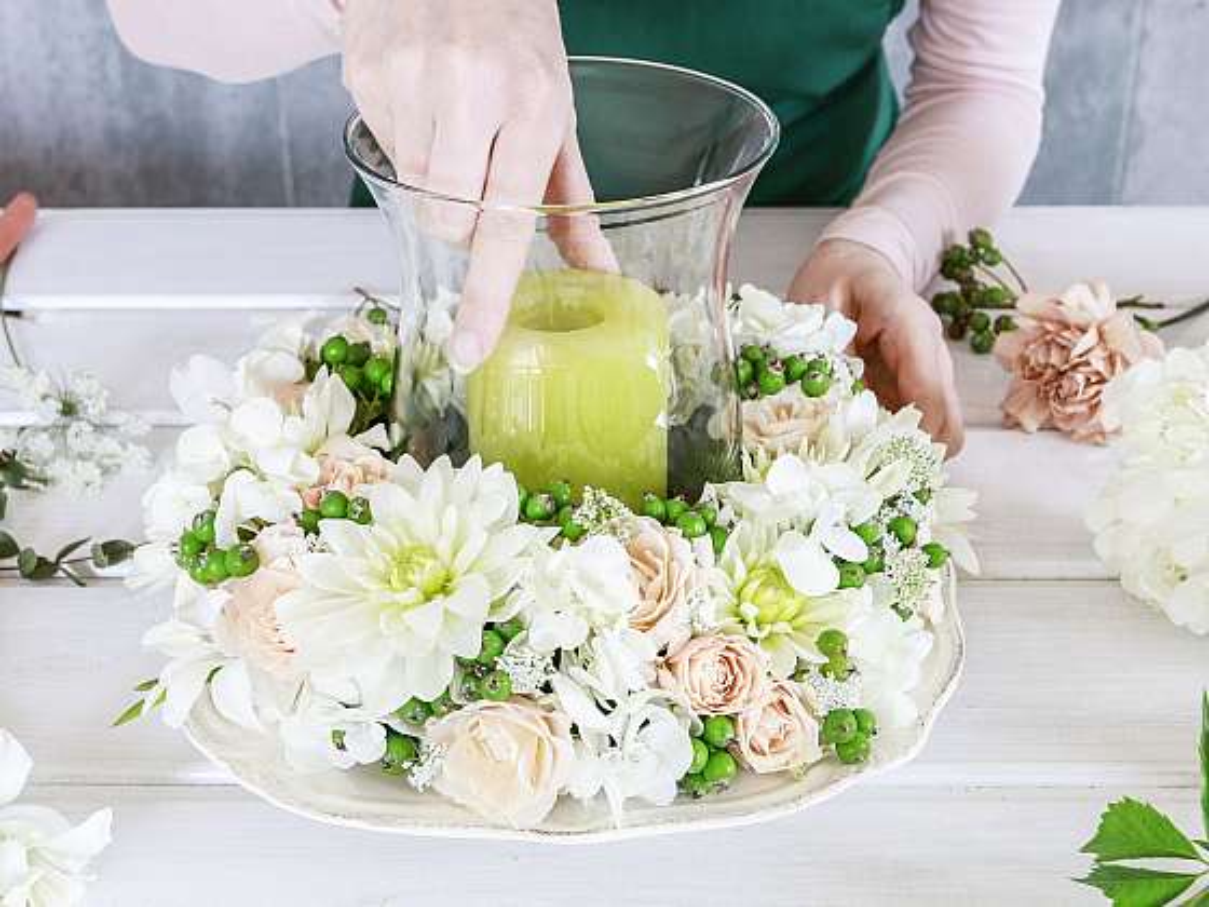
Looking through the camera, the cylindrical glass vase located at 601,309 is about 101 centimetres away.
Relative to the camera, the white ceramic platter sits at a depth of 97 centimetres.
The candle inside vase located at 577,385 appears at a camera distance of 100 centimetres.
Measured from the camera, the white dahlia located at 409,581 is 95 centimetres away.
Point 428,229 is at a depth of 99 centimetres.
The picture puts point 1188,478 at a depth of 110 centimetres.
